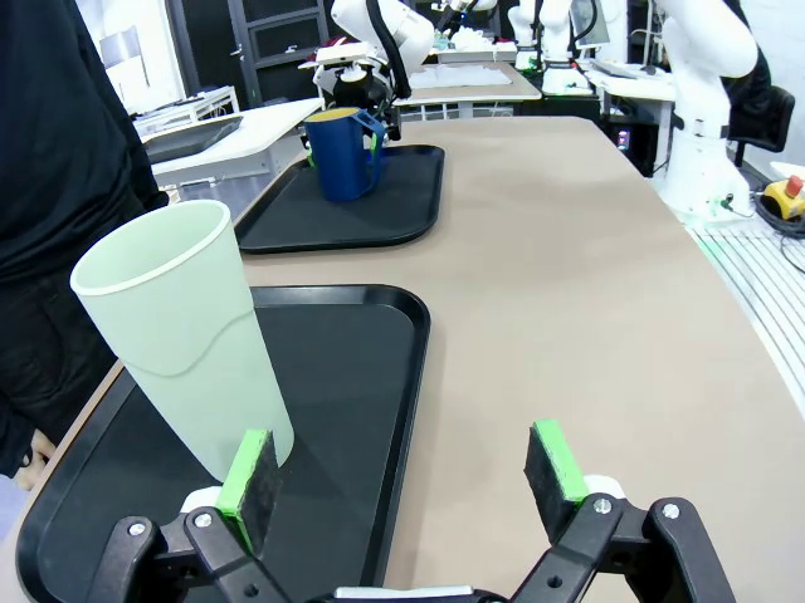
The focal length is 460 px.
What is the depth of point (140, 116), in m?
3.665
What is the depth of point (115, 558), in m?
0.075
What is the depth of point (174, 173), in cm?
102.8
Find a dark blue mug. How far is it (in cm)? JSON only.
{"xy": [336, 131], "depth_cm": 55.2}
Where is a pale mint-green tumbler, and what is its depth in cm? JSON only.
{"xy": [160, 285], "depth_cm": 16.5}
